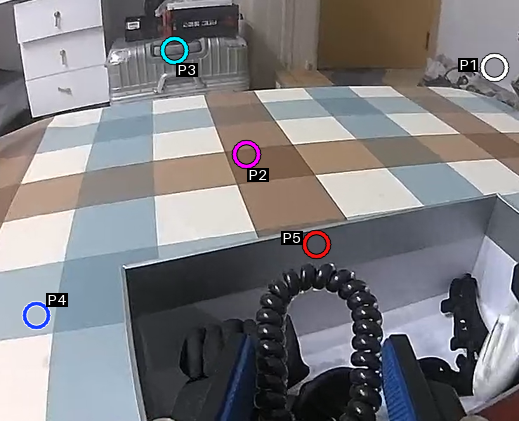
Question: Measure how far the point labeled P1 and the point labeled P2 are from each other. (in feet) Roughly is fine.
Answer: 6ft

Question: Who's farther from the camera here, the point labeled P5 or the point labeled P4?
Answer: The point labeled P4

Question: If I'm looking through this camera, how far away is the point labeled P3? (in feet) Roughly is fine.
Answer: 4ft

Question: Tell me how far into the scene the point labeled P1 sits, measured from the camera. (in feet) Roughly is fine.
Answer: 6ft

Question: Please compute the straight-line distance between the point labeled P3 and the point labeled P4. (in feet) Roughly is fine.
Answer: 4ft

